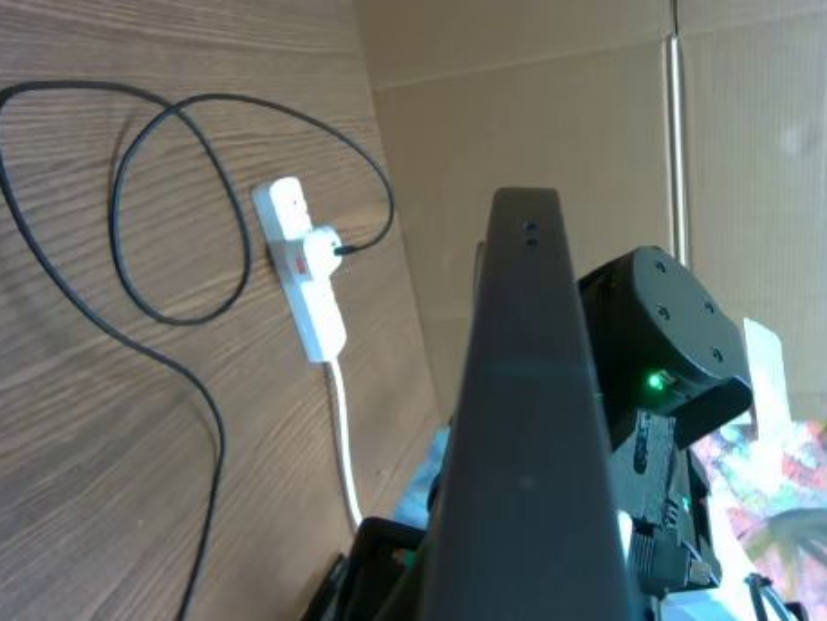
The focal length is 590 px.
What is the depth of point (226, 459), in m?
0.528
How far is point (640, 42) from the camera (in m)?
0.792
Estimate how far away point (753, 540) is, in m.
1.078
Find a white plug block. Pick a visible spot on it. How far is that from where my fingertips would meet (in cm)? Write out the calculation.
Where the fingertips would meet: pixel (478, 533), depth ≈ 9.5 cm
White plug block: pixel (304, 244), depth ≈ 59.3 cm
Forward = object depth − fingertip depth = 59.3 − 9.5 = 49.8 cm
Right of the fingertips ≈ -18.1 cm
Down from the fingertips ≈ -11.6 cm
Total distance = √(forward² + right² + down²) = √(49.8² + (-18.1)² + (-11.6)²) = 54.2 cm
